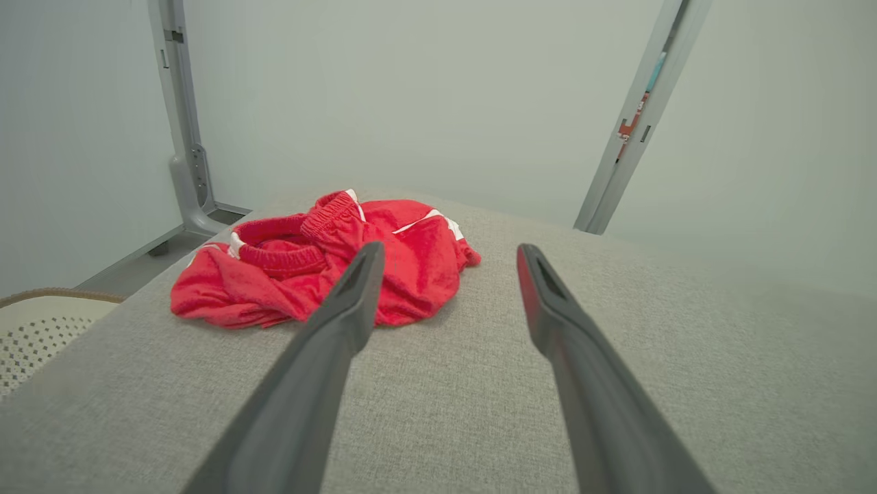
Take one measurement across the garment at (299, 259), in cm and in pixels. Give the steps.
True size ≈ 25.4 cm
Opposite edges: (192, 261), (480, 256)
Size in the image = √((480 − 192)² + (261 − 256)²) = 288 px
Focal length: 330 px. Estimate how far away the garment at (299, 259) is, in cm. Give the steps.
Depth = focal length × true size ÷ size in the image = 330 × 25.4 ÷ 288 = 29.1 cm
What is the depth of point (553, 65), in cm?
64.7
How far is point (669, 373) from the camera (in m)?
0.264
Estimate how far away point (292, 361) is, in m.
0.068
